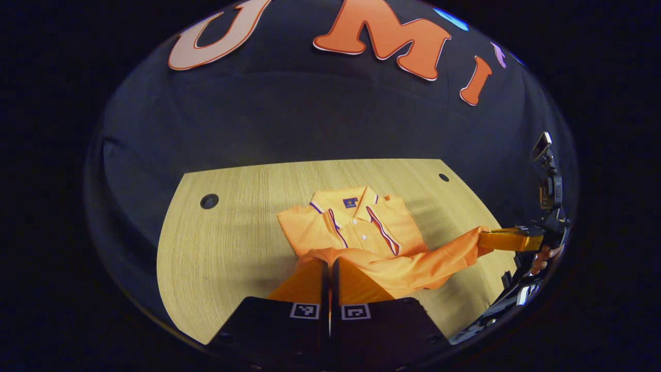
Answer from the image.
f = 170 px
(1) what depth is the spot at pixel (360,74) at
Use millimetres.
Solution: Its depth is about 304mm.
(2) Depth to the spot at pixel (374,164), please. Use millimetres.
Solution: 603mm or so.
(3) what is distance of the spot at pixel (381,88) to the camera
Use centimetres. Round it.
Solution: Depth: 35cm.
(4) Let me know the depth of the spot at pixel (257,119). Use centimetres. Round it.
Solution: 36cm from the camera.
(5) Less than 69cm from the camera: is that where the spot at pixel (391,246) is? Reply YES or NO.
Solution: YES
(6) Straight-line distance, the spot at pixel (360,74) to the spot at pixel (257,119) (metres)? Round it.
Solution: ~0.29m
